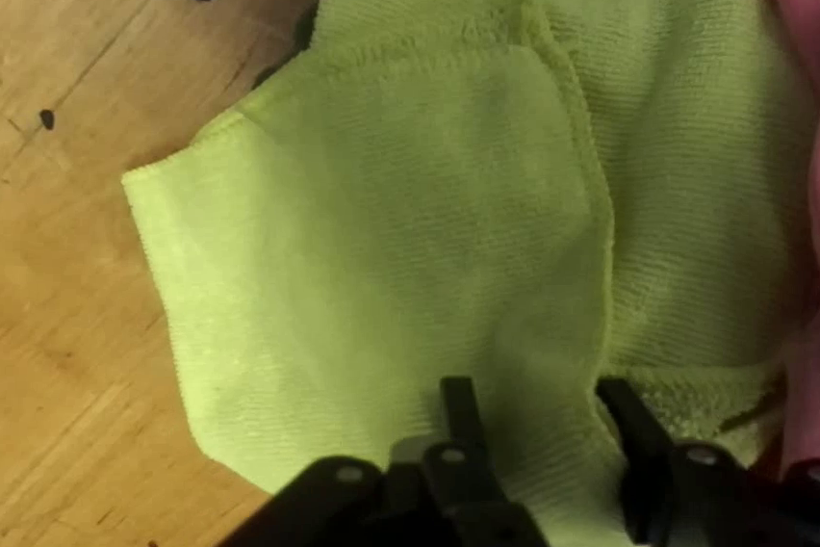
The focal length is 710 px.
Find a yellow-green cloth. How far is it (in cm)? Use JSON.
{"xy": [491, 202], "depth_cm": 18.1}
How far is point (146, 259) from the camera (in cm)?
26.1
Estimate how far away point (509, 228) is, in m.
0.180
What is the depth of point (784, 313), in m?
0.170
